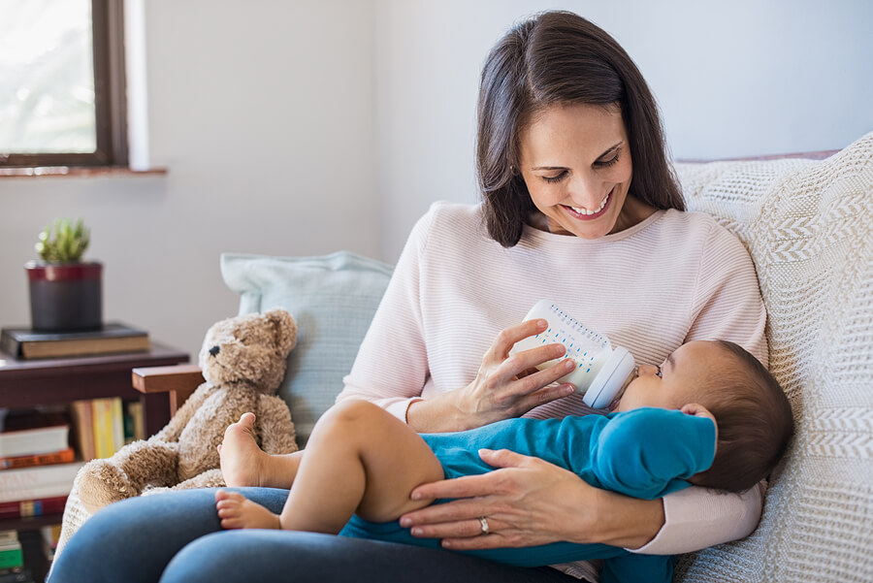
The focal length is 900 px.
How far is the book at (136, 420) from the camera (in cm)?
226.6
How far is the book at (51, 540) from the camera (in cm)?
219.3
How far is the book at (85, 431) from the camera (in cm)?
220.3
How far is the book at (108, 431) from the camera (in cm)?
222.0
